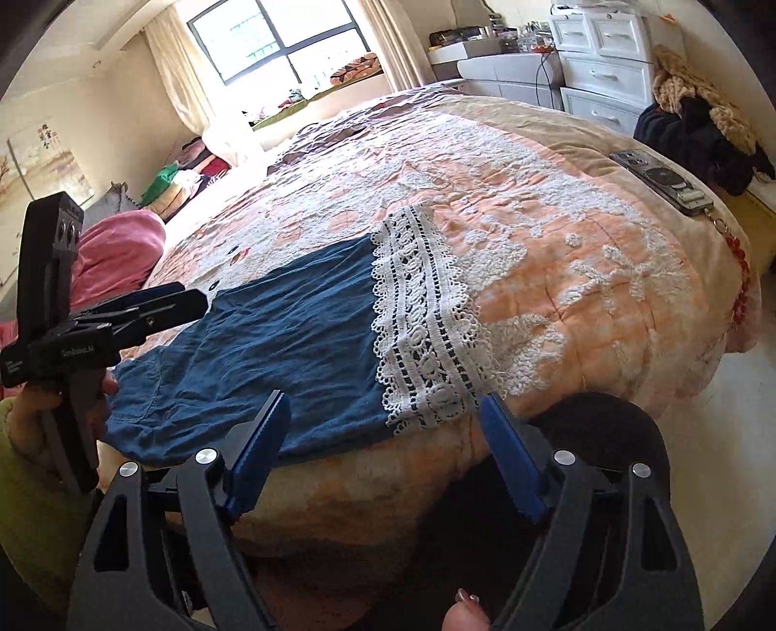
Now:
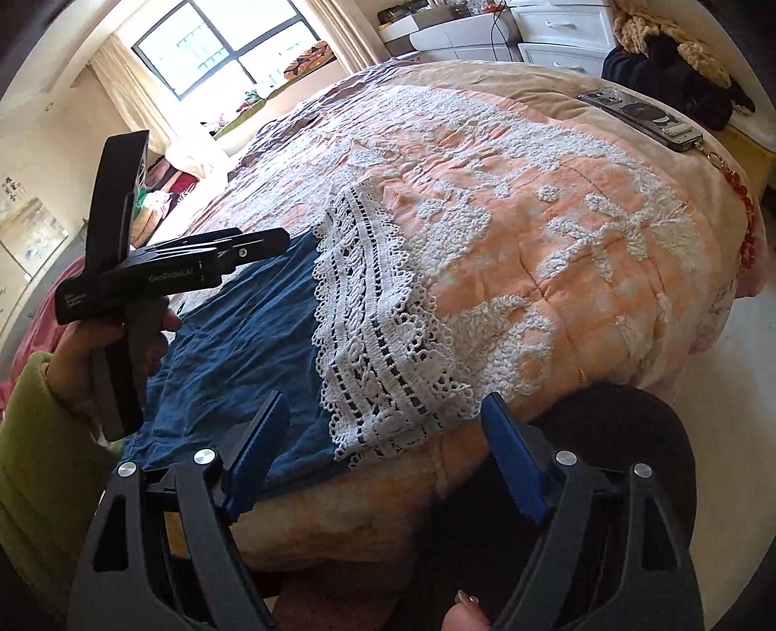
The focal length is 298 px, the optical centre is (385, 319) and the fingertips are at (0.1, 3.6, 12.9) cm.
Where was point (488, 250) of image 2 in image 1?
[522, 277]
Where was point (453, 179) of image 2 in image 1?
[497, 215]
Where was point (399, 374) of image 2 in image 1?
[455, 356]
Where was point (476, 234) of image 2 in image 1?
[514, 263]
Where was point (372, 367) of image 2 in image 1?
[433, 349]
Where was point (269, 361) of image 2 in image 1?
[323, 341]
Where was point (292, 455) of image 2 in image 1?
[342, 420]
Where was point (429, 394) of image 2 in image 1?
[476, 374]
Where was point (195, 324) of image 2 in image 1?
[236, 301]
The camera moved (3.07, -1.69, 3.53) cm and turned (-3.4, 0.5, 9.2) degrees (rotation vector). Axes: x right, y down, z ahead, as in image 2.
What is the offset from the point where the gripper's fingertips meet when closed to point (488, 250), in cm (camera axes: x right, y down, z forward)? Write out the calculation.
Match in image 1: (522, 277)
Lens distortion: too large to triangulate
Estimated depth ≈ 15.4 cm
Right of the camera ≈ 5.7 cm
Down from the camera ≈ -3.8 cm
Offset = (right, down, depth) − fingertips = (5.7, -3.8, 15.4) − (0.1, 3.6, 12.9) = (5.6, -7.4, 2.5) cm
Between the fingers? no
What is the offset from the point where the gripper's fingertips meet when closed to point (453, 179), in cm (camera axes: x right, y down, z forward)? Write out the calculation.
Match in image 1: (497, 215)
Lens distortion: too large to triangulate
Estimated depth ≈ 21.0 cm
Right of the camera ≈ 5.3 cm
Down from the camera ≈ -10.9 cm
Offset = (right, down, depth) − fingertips = (5.3, -10.9, 21.0) − (0.1, 3.6, 12.9) = (5.2, -14.5, 8.1) cm
Between the fingers? no
